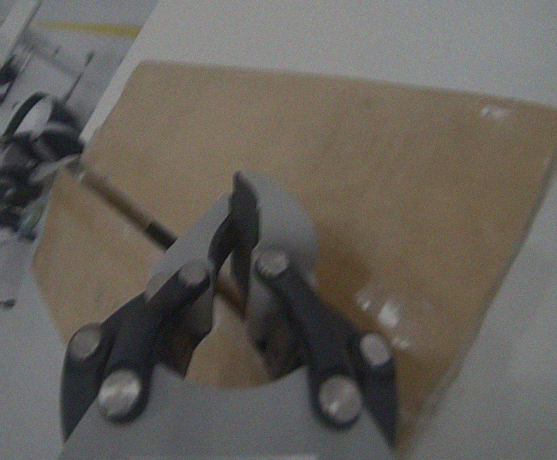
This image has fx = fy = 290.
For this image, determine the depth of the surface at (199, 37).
19.4 inches
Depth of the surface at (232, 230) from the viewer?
4.4 inches
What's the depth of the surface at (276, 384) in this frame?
2.6 inches
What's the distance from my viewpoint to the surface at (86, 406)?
2.3 inches
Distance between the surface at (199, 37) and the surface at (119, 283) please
20.0 inches
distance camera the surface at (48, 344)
57.2 inches
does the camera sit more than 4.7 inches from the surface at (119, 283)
Yes
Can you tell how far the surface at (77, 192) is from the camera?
8.6 inches
